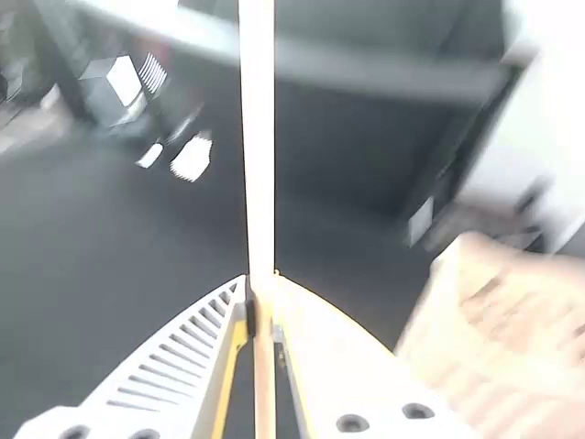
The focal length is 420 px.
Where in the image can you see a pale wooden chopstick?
(257, 137)

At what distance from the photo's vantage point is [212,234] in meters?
0.495

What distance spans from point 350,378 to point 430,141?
0.424 meters

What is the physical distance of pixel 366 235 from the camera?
496mm

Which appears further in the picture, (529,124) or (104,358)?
(529,124)

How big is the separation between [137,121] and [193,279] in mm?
330

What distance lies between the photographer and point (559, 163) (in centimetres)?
166.1

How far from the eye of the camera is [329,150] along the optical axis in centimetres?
51.6

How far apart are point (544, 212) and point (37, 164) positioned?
5.796 feet

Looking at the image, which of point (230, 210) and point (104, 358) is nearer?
point (104, 358)

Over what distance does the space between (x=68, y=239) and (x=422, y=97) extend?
40.9 cm

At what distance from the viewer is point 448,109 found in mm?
432

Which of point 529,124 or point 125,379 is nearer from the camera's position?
point 125,379

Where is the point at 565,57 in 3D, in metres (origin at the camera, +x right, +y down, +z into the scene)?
(0.926, -0.551, 1.429)

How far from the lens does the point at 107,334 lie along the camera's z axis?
37.8cm

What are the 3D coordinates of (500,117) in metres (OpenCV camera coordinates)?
(0.799, -0.392, 1.628)

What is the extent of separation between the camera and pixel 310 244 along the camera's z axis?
46.9 cm

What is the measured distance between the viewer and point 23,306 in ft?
1.270
